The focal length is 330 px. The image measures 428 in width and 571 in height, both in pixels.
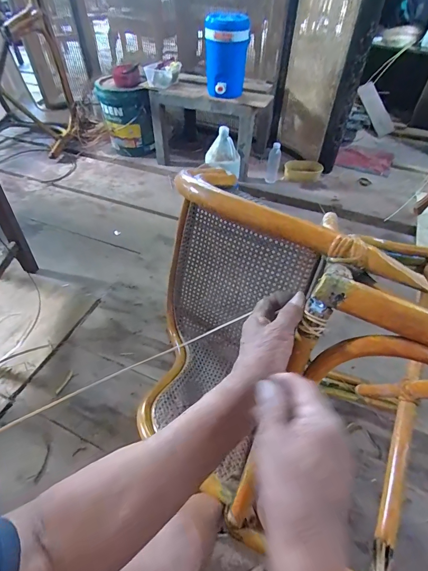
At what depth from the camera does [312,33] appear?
165.9 centimetres

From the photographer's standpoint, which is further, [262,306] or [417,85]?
[417,85]

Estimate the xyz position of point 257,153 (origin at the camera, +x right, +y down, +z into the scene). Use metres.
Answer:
(0.236, -0.714, 1.803)

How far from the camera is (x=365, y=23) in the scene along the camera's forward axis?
1.324 metres

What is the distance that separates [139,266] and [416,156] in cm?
167.9

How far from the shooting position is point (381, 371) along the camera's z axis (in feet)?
3.089

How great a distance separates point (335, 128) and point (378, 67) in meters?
0.779

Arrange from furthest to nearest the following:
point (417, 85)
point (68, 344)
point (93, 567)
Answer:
point (417, 85)
point (68, 344)
point (93, 567)

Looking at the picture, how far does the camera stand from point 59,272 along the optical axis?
1256 millimetres

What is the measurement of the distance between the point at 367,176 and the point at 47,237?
1580 millimetres

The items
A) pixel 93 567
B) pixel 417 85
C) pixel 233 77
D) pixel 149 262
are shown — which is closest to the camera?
pixel 93 567

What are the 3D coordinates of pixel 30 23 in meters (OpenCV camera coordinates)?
(-0.861, -1.231, 1.566)

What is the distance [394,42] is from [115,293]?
213.8 cm

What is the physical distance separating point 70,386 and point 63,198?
1.019m

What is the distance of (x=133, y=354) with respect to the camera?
99.7cm

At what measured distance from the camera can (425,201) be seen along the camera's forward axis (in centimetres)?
143.3

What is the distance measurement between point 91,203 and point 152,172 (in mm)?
367

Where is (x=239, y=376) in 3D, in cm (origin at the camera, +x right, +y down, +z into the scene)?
(2.4, 8.8, 31.4)

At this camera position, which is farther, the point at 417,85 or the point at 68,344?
the point at 417,85

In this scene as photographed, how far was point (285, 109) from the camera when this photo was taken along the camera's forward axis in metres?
1.893

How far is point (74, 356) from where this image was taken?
99.6 centimetres

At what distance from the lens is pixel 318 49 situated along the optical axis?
5.851 ft

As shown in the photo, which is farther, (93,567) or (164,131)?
(164,131)
